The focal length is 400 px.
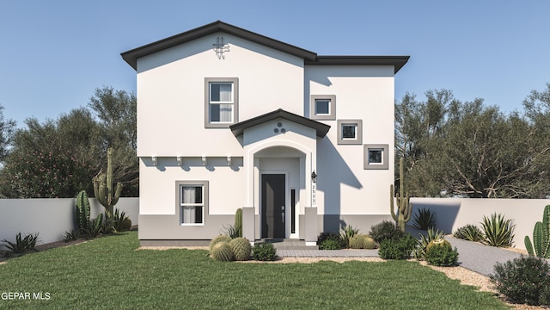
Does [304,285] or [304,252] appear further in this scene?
[304,252]

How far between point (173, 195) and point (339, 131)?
7.72 metres

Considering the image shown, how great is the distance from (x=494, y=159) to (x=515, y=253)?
9.74 metres

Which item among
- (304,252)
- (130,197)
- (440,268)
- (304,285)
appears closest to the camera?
(304,285)

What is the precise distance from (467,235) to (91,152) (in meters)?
27.7

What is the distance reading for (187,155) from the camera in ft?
56.3

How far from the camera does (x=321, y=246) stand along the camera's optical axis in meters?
15.8

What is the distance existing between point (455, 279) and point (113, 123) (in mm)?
36822

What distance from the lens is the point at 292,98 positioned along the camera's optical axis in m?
17.4

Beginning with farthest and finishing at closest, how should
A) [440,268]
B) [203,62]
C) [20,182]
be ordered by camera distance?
[20,182] → [203,62] → [440,268]

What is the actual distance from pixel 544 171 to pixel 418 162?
14.6 meters

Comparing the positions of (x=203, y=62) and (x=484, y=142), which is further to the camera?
(x=484, y=142)

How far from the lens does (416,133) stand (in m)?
42.9

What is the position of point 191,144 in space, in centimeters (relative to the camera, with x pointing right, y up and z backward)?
(-358, 46, -1725)

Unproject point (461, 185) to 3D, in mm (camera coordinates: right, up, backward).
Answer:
(11678, -1906, -25219)

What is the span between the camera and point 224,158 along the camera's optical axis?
17.4 meters

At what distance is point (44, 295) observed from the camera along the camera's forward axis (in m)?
9.12

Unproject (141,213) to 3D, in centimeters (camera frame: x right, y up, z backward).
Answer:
(-569, -247, -1719)

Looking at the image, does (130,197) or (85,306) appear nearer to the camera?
(85,306)

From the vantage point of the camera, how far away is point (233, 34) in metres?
17.5

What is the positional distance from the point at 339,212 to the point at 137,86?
10280mm

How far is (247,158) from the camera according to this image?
16.1 meters

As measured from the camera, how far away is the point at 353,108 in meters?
17.8
